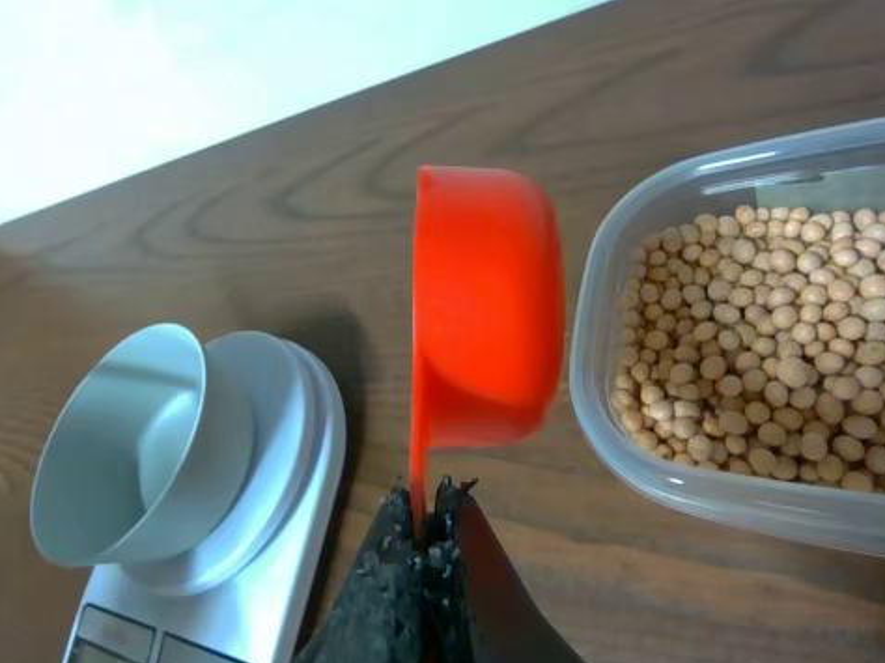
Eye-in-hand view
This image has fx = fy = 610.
> Given a maximum jaw aperture of 0.05 m, is the bowl at <144, 462> too wide to be grasped between the jaws? (Y/N)
Y
> As seen in the frame, should the white scale at <198, 611> be carried up or down to reach the bowl at <144, 462>?
Up
> Tell me which way the bowl at <144, 462> should move sideways to be centred in the frame.
Right
